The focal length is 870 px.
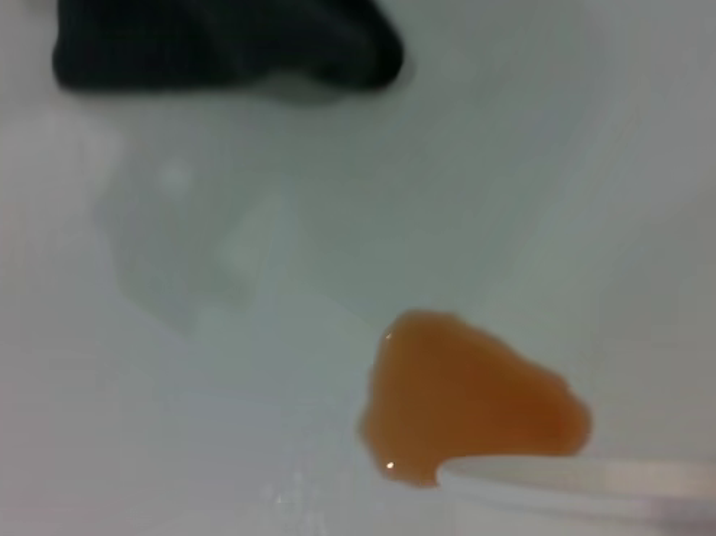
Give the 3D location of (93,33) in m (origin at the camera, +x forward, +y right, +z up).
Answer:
(0.253, -0.075, 0.066)

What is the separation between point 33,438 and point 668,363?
168mm

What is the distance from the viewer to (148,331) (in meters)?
0.24

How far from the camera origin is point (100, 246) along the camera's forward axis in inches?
9.90

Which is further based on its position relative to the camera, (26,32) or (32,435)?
(26,32)

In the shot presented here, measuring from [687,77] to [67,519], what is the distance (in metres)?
0.21

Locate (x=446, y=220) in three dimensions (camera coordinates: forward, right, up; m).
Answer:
(0.243, 0.025, 0.013)

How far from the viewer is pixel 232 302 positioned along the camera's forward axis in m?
0.24

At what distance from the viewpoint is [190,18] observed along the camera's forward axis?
24.2cm

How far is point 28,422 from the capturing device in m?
0.24

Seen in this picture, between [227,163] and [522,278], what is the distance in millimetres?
91

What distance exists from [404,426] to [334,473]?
0.070 ft

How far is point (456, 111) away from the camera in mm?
252

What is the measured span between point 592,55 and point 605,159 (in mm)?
33

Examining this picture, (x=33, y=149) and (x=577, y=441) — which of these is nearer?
(x=577, y=441)

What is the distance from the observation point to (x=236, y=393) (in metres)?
0.23

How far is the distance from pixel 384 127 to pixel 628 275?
8.0 centimetres

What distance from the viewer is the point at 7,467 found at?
23.5cm

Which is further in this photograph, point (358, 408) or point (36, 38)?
point (36, 38)

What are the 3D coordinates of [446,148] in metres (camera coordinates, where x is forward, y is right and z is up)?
(0.249, 0.025, 0.034)

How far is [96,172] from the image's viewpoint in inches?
10.19
